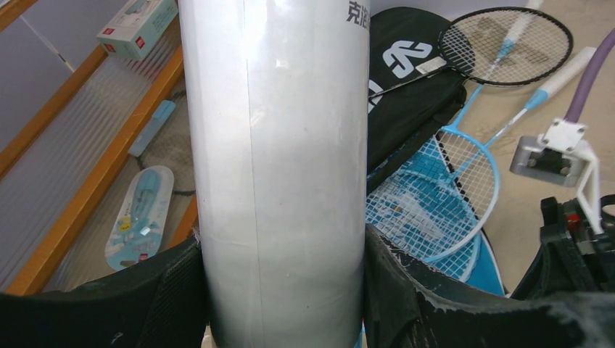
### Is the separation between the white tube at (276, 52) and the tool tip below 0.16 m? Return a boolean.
True

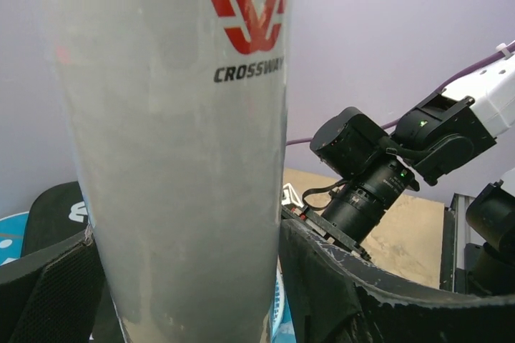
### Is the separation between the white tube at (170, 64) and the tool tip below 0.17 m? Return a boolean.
True

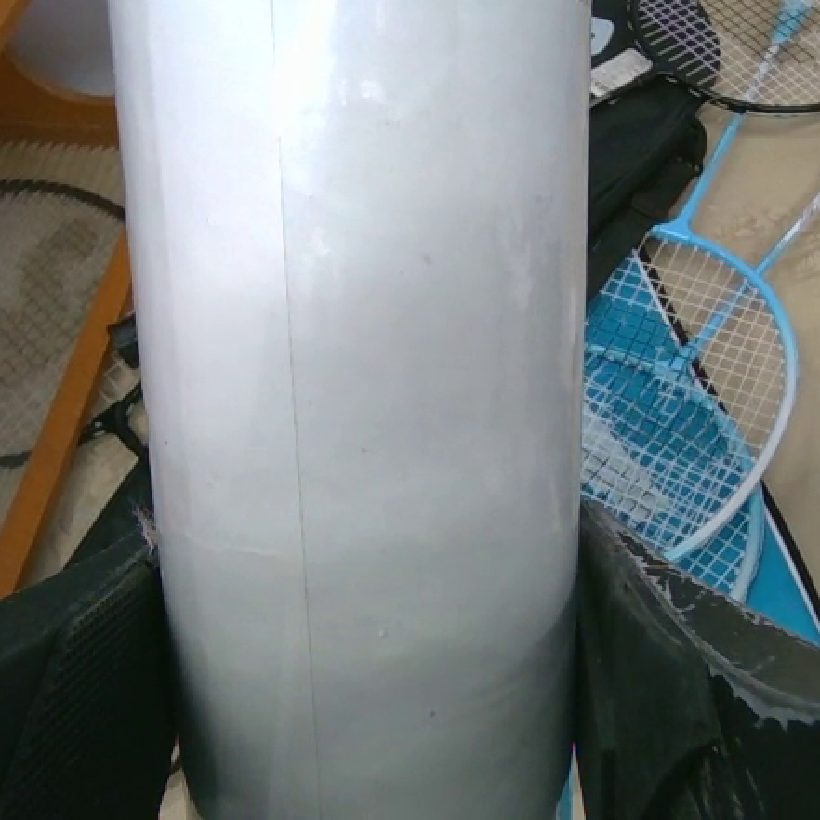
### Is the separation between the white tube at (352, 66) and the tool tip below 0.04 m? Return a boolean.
False

